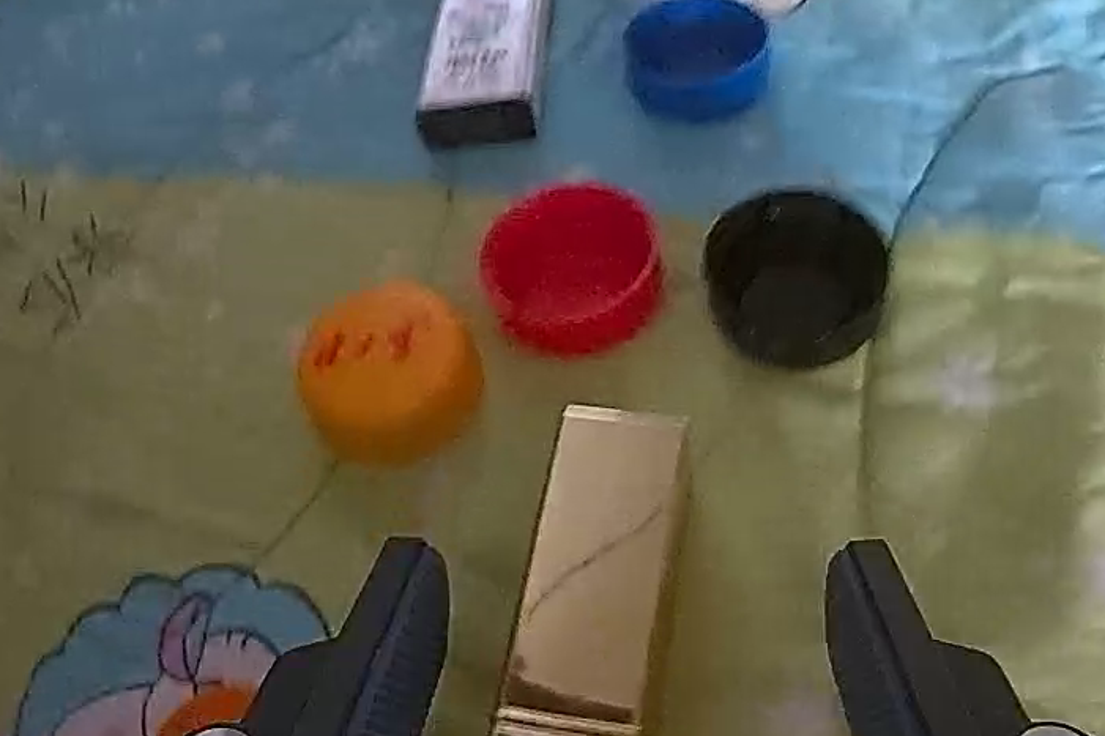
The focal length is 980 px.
> Suppose the picture is shown in a mirror. Does the black cap seen at (798, 276) then appear on the right?
No.
> If the black cap seen at (798, 276) and the orange cap seen at (391, 371) were packed in a box in reverse order from how the photo shows them, which side would the orange cap seen at (391, 371) be on, right or left?
Right.
> Suppose the robot is aiming for the blue cap seen at (699, 55) but is positioned above the orange cap seen at (391, 371) by mistake. To fix this, should it move right or left?
Right.
